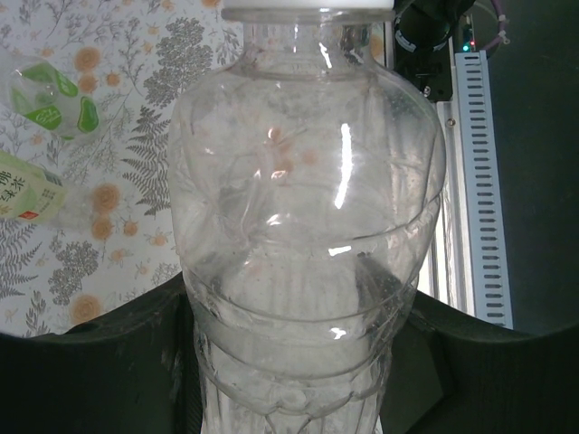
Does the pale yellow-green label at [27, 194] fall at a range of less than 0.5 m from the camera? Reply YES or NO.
YES

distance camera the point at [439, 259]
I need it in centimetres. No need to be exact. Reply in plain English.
In this image, the depth of the point at [439, 259] is roughly 42 cm.

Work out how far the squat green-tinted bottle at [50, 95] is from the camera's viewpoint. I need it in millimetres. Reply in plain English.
The squat green-tinted bottle at [50, 95] appears at a camera distance of 388 mm.

